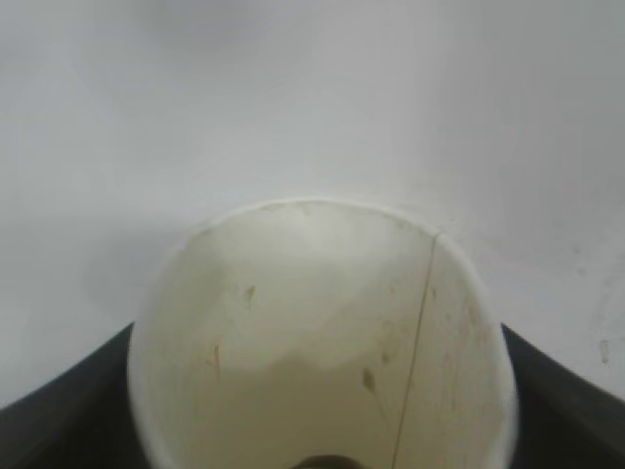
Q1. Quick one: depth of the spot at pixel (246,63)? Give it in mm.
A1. Its depth is about 137 mm.

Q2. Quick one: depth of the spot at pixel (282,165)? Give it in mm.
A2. Its depth is about 150 mm.

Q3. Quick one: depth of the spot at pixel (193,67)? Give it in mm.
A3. Its depth is about 142 mm.

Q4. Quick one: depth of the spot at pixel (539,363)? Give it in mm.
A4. Its depth is about 91 mm.

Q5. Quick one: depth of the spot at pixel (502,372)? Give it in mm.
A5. Its depth is about 93 mm.

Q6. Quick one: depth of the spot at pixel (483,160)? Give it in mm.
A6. Its depth is about 144 mm.

